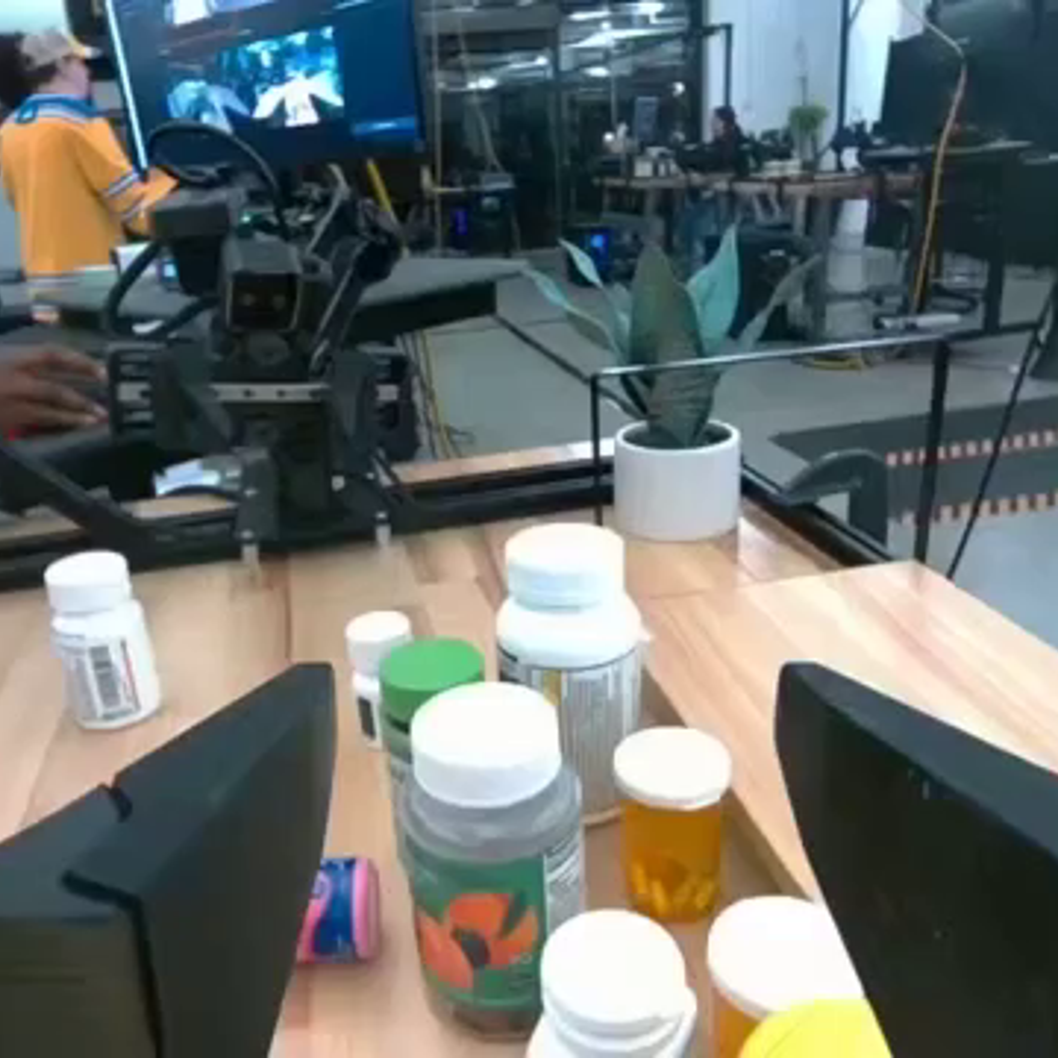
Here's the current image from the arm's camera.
1. The small bottle near (104,642) — how wide is it in reality (inches)?
1.9 inches.
2. From the camera, how far is the small bottle near (104,642) (inches)?
20.7 inches.
3. How long is the small bottle near (104,642) in reality (inches)?
3.9 inches.
